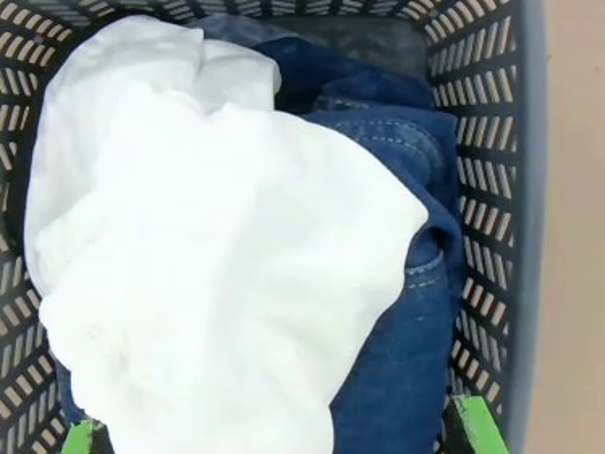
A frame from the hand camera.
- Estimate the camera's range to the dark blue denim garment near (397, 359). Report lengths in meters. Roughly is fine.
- Close to 0.23 m.
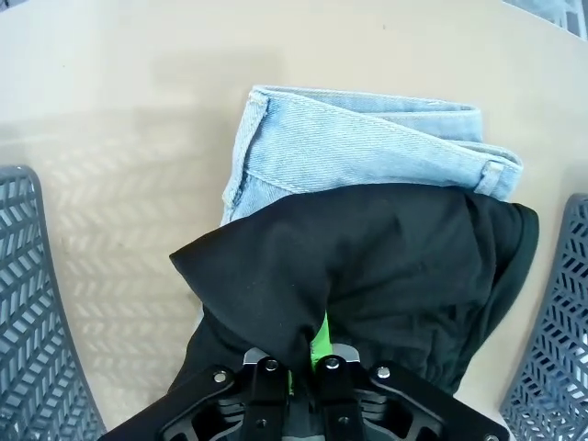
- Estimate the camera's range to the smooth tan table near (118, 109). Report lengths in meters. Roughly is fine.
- Close to 0.18 m.
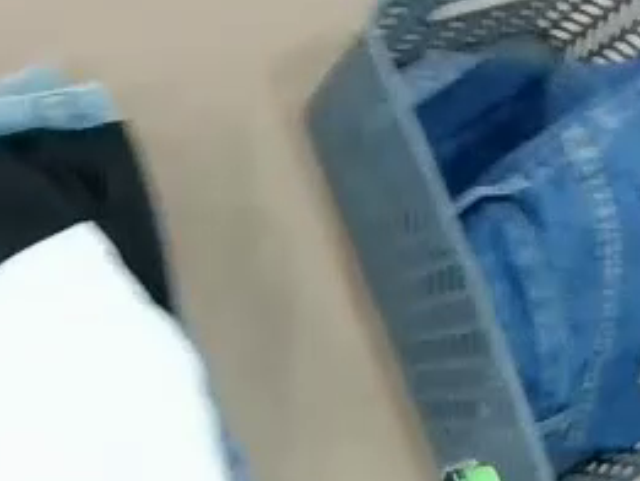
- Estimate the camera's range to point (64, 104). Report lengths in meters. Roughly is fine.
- Close to 0.43 m.
